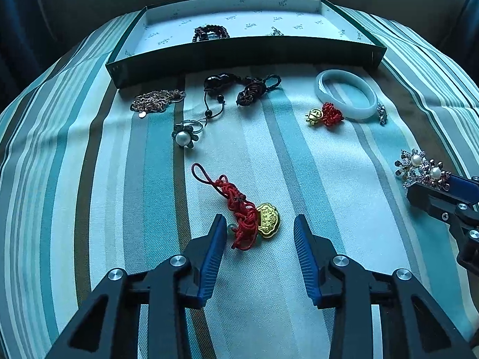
[request] how long the gold charm seen at x=269, y=218 is?
[reply] 22 millimetres.
[request] Range to the gold charm seen at x=269, y=218?
[reply] 128 millimetres.
[request] how far away is the striped cloth seen at x=90, y=187 from the gold charm seen at x=269, y=218
[reply] 142 millimetres.
[request] distance camera the striped cloth
[reply] 129 millimetres.
[request] More than 30 millimetres wide: is that true of the gold charm seen at x=269, y=218?
[reply] No.
